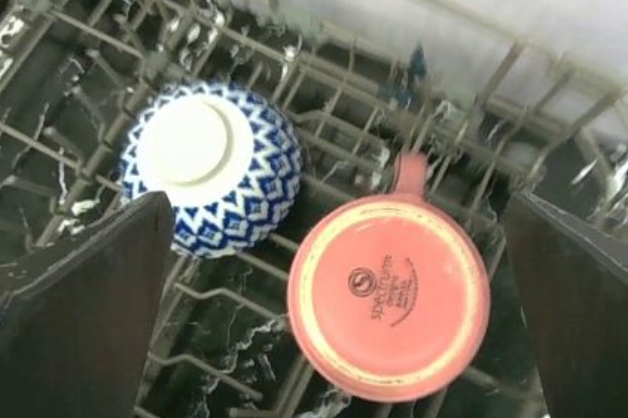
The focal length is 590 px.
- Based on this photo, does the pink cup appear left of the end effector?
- no
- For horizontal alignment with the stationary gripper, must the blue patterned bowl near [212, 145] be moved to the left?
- no
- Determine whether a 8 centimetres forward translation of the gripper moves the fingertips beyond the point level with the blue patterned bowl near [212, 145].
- no
